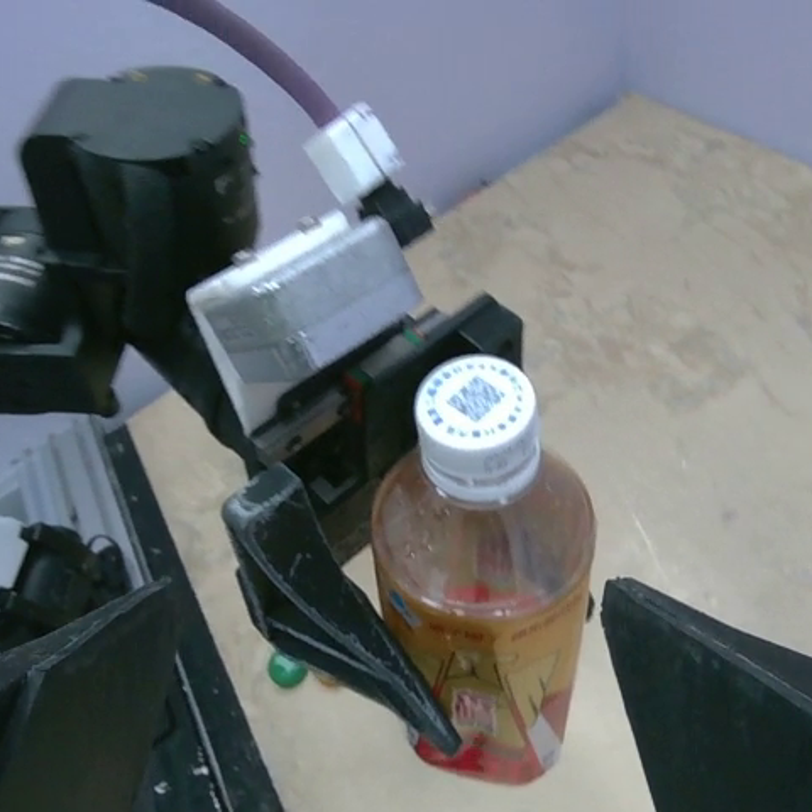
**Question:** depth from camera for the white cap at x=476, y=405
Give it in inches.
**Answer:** Maybe 6.9 in.

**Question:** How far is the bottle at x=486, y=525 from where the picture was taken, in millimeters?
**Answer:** Depth: 191 mm.

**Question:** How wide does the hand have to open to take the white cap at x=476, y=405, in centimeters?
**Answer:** 2.9 cm or so.

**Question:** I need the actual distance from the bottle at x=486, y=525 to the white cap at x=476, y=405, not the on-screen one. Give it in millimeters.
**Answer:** roughly 35 mm

